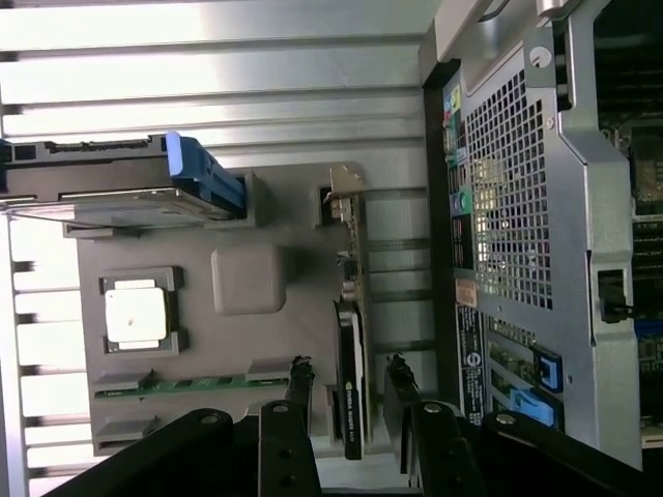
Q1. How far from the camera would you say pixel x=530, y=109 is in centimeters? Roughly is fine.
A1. 18 cm.

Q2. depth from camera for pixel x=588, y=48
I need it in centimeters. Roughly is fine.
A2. 16 cm.

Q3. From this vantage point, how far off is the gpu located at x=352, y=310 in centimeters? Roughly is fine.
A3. 24 cm.

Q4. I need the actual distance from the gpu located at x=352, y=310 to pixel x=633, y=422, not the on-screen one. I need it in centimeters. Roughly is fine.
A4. 14 cm.

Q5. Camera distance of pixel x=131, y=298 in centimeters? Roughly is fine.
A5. 29 cm.

